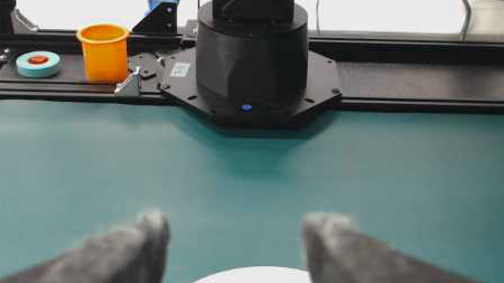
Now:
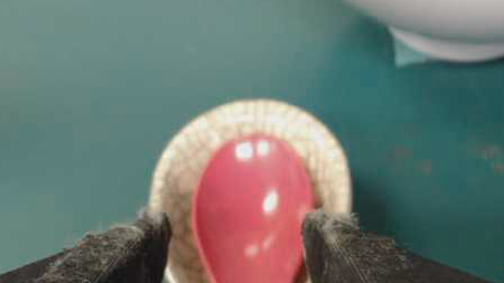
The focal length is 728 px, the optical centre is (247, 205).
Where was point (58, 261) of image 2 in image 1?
on the gripper
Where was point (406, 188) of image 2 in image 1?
out of view
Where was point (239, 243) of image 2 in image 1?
out of view
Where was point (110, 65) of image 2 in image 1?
out of view
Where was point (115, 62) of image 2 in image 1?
out of view
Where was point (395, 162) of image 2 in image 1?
out of view
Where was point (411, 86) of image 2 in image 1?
out of view
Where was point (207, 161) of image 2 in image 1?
out of view
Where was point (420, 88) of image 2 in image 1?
out of view
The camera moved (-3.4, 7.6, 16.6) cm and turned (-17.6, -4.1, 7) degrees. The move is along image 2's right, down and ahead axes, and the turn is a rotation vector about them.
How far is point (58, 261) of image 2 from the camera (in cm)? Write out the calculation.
In image 1: it moves with the camera, so can't triangulate
Depth by eye ≈ 11.7 cm
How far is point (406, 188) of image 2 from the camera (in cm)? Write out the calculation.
In image 1: out of view, so can't triangulate
Depth by eye ≈ 25.8 cm
